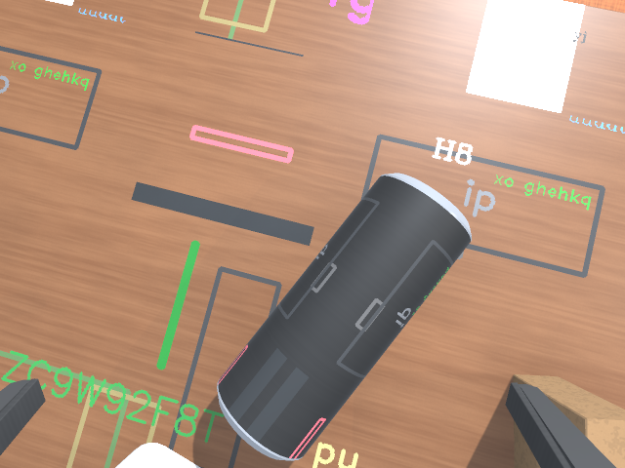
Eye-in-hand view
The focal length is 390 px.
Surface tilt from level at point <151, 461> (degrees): 90
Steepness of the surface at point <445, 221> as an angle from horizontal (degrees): 19
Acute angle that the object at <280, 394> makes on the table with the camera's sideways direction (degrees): 51
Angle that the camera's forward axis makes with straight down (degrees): 6
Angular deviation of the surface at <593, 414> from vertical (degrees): 1
